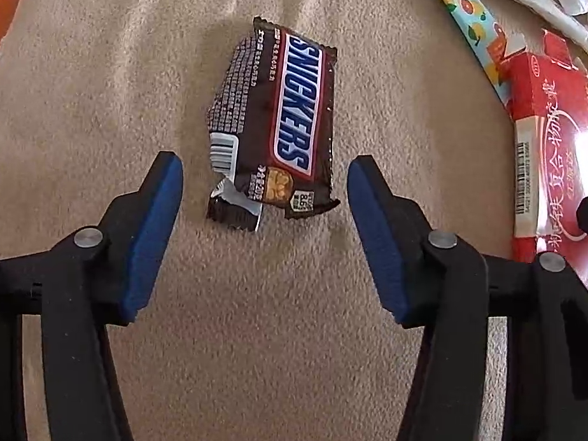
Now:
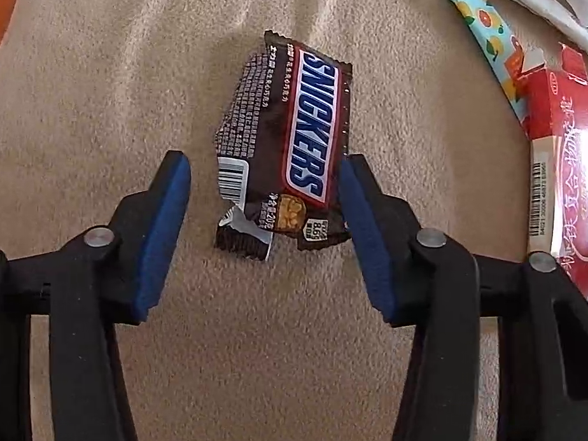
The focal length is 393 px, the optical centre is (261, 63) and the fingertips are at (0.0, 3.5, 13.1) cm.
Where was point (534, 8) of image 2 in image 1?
out of view
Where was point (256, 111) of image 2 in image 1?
[245, 90]
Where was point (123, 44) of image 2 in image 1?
[122, 31]
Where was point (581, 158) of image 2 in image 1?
[566, 139]
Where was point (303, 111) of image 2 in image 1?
[289, 90]
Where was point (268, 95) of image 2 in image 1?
[256, 75]
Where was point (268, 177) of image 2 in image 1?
[257, 151]
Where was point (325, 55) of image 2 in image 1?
[311, 39]
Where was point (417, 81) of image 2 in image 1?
[400, 65]
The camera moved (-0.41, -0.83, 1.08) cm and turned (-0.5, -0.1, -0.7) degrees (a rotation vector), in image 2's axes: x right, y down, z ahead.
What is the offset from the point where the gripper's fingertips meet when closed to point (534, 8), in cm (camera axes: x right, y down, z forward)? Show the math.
Same point in image 1: out of view, so can't triangulate
Estimated depth ≈ 19.4 cm
Right of the camera ≈ 16.5 cm
Down from the camera ≈ -3.3 cm
From the fingertips = (right, down, depth) − fingertips = (16.5, -3.3, 19.4) − (0.0, 3.5, 13.1) = (16.5, -6.8, 6.3) cm
Would the fingertips close on that exact spot? no
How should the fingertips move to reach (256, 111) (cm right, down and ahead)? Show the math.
Same point in image 1: (245, 90)
Lens distortion: small
Without the rotation = (245, 90) rotated by (0.5, 0.1, 0.7) degrees = (245, 86)
Disparity in y = 86 − 111 = -25 px
Pixels from centre = 86 − 63 = 23 px
Depth = (focal length × move down − pixels from centre × move ahead) / disparity = (393 × (-0.83) − 23 × 1.08) / (-25) = (-326.19 − 24.84) / (-25) = -351.03 / (-25) = 14.0 cm
Right of the camera = (x − centre x) × depth / focal length = (256 − 261) × 14.0 / 393 = -0.2 cm
Down from the camera = (y − centre y) × depth / focal length = (111 − 63) × 14.0 / 393 = 1.7 cm
From the fingertips = (right, down, depth) − fingertips = (-0.2, 1.7, 14.0) − (0.0, 3.5, 13.1) = (-0.2, -1.8, 0.9) cm
Would the fingertips close on that exact spot? maybe
